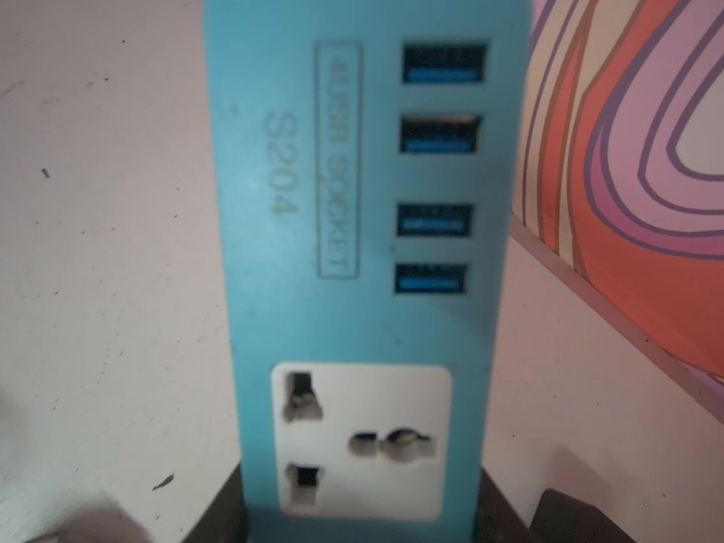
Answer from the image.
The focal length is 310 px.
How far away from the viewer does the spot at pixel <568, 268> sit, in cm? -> The camera is 31.9 centimetres from the spot at pixel <568, 268>.
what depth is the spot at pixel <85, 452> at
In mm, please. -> 169 millimetres from the camera.
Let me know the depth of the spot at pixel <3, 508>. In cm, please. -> Estimated at 15.5 centimetres.
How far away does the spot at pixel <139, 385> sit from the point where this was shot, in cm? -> Maybe 18.5 centimetres.
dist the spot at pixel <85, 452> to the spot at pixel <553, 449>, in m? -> Estimated: 0.310 metres.
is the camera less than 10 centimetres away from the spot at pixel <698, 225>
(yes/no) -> no
